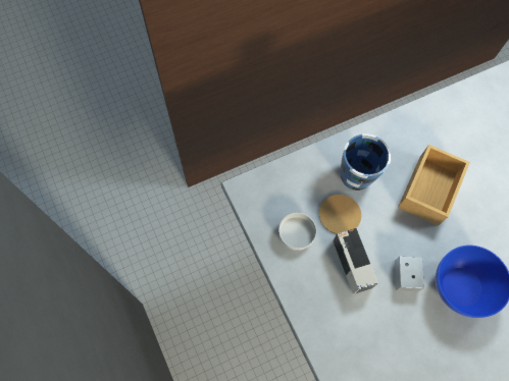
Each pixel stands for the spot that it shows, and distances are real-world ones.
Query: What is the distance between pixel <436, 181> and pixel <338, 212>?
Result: 22 cm
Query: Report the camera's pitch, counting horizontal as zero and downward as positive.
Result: 67 degrees
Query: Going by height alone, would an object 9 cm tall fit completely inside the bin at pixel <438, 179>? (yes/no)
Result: no
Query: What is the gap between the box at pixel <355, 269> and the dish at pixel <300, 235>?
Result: 4 cm
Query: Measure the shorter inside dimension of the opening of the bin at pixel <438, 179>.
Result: 8 cm
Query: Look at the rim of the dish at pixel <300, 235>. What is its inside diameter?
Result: 7 cm
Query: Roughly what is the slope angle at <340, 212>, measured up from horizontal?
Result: 0 degrees
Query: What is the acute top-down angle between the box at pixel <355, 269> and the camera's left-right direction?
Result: 73 degrees
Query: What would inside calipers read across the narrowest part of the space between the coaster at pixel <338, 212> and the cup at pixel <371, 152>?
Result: 2 cm
